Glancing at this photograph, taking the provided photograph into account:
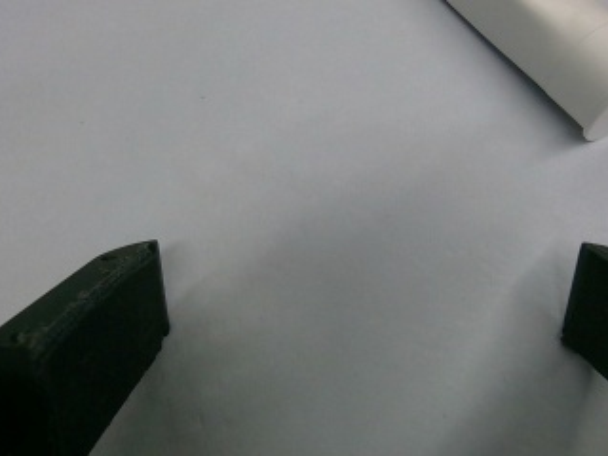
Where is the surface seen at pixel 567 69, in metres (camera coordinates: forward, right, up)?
(0.108, 0.072, 0.043)

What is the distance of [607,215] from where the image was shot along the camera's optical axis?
0.348 feet

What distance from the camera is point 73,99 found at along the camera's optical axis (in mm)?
134

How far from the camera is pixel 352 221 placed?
0.361ft

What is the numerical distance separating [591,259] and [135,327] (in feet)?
0.28

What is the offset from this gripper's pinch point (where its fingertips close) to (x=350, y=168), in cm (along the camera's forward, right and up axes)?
(0.5, -0.3, 2.5)

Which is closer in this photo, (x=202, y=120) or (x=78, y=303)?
(x=78, y=303)

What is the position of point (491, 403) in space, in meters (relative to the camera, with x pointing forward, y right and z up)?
(0.088, 0.041, -0.039)

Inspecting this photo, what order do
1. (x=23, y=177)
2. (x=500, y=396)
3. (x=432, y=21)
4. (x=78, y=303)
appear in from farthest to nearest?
1. (x=432, y=21)
2. (x=23, y=177)
3. (x=500, y=396)
4. (x=78, y=303)

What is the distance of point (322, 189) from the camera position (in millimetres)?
115

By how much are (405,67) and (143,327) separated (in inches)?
4.33

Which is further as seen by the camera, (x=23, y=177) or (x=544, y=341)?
(x=23, y=177)

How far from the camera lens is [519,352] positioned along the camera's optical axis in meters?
0.09

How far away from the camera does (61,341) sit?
5.5 cm

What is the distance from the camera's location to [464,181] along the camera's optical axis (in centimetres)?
11.3

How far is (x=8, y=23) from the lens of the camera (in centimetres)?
15.1

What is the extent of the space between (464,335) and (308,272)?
40 millimetres

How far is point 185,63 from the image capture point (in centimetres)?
13.8

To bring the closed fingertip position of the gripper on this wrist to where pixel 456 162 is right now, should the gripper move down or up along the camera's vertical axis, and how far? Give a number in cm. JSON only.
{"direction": "up", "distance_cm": 2.6}

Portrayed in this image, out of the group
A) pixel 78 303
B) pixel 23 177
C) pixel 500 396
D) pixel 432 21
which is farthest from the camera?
pixel 432 21

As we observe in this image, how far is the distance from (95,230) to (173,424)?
5.5 centimetres

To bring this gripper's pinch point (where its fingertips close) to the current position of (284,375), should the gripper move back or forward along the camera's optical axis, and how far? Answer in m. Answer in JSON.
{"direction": "back", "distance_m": 0.019}

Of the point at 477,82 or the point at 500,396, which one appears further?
the point at 477,82

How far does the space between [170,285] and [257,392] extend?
35mm

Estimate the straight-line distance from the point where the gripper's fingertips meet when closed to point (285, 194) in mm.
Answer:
27

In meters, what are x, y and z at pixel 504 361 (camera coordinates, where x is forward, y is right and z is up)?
(0.092, 0.046, -0.031)

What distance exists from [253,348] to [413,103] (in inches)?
3.40
